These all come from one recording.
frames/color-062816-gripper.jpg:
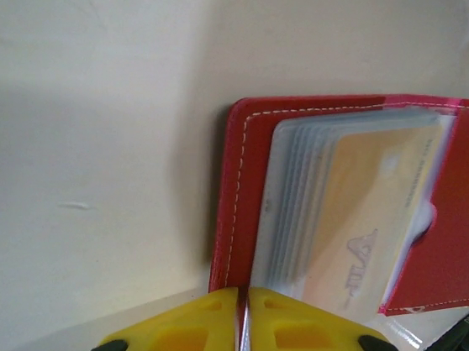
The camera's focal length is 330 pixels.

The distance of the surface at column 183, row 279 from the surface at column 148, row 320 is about 17 millimetres.
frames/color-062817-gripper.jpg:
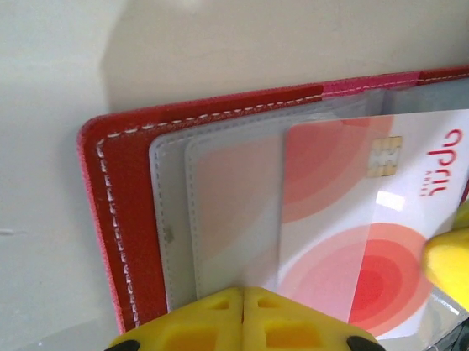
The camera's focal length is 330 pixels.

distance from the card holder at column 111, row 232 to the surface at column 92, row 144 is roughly 19 millimetres
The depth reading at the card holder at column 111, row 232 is 68 millimetres.
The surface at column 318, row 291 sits 111 millimetres from the camera.
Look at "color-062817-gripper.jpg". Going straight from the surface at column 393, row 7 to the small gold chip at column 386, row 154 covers 41 millimetres.
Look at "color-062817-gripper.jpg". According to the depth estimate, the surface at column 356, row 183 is 99 millimetres from the camera.
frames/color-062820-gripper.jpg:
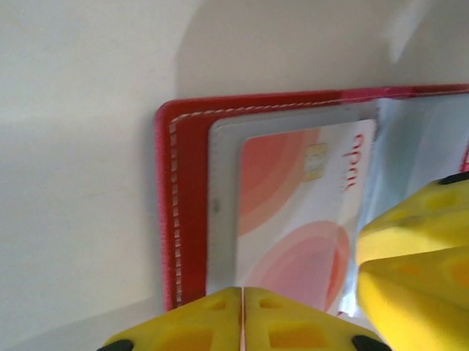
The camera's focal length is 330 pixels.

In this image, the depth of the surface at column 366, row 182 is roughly 124 millimetres.
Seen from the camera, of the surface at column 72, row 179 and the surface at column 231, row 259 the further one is the surface at column 231, row 259.
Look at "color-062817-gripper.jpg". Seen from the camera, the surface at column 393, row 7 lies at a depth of 88 millimetres.
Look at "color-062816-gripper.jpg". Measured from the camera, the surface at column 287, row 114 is 78 millimetres away.
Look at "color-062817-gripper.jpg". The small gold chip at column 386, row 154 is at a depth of 101 millimetres.
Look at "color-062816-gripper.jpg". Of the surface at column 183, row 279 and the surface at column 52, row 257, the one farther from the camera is the surface at column 183, row 279.
